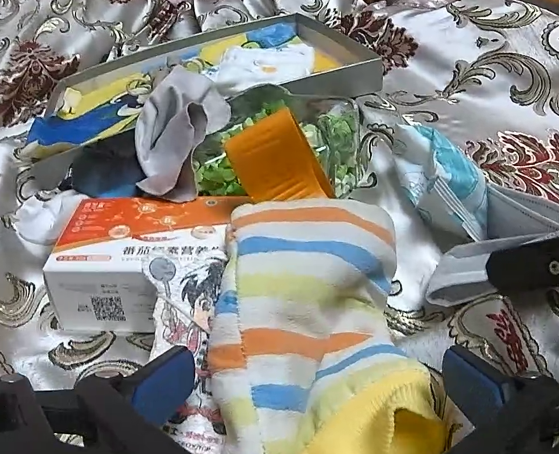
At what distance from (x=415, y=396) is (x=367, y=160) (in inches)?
8.65

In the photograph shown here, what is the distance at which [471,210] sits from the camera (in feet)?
0.839

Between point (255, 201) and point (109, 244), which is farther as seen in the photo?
point (255, 201)

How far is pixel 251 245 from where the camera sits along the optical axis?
0.609 ft

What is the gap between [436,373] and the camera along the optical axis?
0.590ft

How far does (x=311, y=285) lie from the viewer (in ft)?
0.594

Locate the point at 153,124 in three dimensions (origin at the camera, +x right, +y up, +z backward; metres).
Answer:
(-0.092, 0.074, -0.301)

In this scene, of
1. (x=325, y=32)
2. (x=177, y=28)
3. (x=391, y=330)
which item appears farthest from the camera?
(x=177, y=28)

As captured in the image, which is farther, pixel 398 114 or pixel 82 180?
pixel 398 114

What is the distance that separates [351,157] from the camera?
32.4 centimetres

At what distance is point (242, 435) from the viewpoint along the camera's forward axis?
0.132 metres

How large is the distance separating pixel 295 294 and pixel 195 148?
0.491ft

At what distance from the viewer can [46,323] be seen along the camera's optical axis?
225 millimetres

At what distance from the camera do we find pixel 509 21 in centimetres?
38.5

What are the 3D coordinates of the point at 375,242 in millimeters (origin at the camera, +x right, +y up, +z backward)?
(49, -8, -219)

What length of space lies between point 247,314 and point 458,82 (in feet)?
1.238

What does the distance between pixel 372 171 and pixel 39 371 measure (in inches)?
10.40

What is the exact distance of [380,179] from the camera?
1.045 feet

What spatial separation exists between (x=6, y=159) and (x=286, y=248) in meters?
0.377

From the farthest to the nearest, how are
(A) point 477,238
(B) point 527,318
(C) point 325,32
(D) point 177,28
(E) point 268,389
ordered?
(D) point 177,28 > (C) point 325,32 > (A) point 477,238 > (B) point 527,318 > (E) point 268,389

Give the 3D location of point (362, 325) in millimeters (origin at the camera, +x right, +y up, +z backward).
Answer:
(40, -48, -205)

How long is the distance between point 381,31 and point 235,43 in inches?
7.93

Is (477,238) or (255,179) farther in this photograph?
(477,238)
